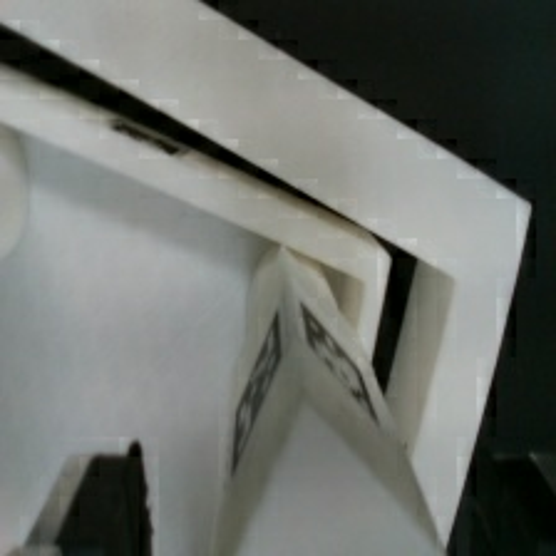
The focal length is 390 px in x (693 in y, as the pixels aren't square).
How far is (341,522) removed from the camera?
0.214 ft

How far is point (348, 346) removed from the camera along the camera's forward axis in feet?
0.358

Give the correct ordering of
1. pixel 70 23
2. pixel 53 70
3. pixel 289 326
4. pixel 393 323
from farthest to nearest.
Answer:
pixel 393 323 → pixel 53 70 → pixel 70 23 → pixel 289 326

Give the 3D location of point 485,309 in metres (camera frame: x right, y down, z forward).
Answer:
(0.068, 0.007, 0.131)

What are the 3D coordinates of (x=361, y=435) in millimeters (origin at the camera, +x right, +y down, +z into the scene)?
(14, 17, 72)

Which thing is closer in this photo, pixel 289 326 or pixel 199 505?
pixel 289 326

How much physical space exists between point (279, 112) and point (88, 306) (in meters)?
0.086

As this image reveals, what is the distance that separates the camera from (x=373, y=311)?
0.128 metres

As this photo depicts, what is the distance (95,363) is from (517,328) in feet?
0.558

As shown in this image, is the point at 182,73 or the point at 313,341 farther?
the point at 182,73

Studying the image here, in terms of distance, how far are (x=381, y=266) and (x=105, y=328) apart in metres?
0.103

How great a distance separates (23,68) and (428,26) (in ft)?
0.476

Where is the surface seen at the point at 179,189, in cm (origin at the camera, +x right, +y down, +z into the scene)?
(-3.1, -1.5, 12.1)

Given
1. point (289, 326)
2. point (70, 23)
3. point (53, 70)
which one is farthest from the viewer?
point (53, 70)

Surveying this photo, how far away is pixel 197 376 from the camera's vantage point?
6.13 inches

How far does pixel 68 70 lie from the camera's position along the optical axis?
139mm

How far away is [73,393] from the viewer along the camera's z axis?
0.153 m

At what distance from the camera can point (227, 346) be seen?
155mm

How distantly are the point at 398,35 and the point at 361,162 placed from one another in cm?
4.1

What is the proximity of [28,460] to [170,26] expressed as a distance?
11.5cm

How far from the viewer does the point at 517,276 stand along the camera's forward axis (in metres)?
0.160

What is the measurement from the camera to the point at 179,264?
149 mm

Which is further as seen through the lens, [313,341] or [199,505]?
[199,505]
